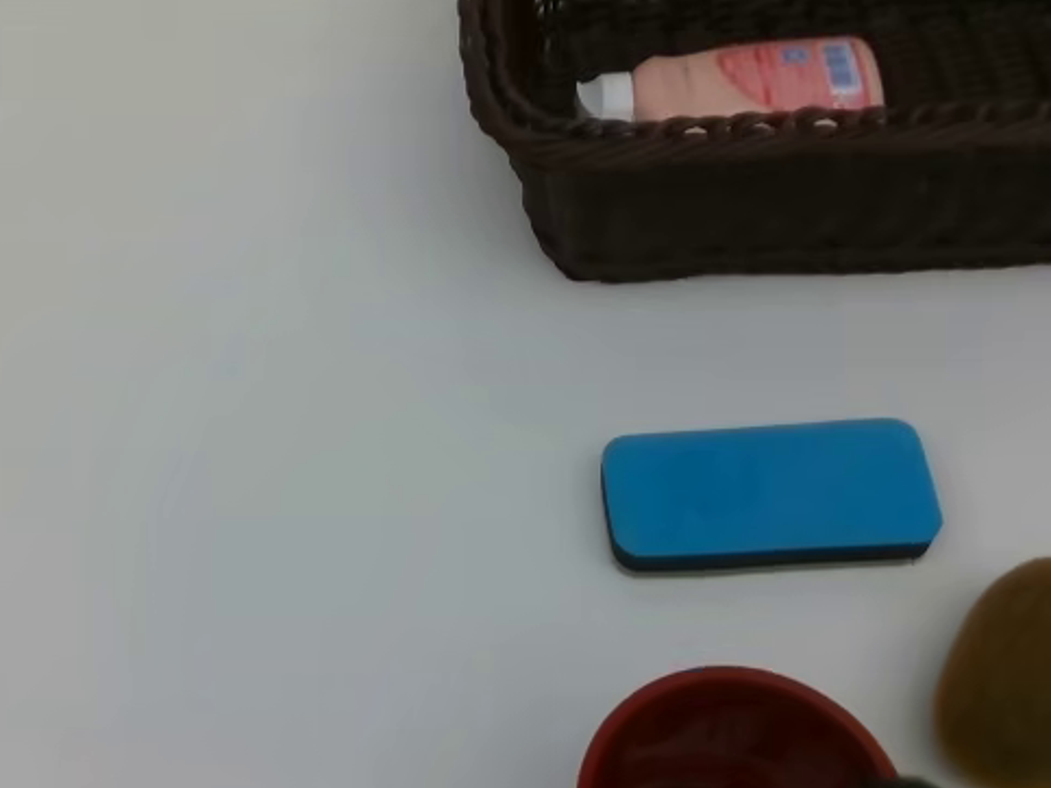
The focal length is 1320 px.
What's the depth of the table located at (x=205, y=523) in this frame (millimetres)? 485 mm
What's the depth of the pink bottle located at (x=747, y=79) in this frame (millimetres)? 518 mm
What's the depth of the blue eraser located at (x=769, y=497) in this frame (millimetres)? 458 mm
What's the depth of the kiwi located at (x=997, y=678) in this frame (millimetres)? 398 mm
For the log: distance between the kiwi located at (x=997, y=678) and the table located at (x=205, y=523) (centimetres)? 26.4 cm
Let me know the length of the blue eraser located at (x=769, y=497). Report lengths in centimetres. 11.2 cm
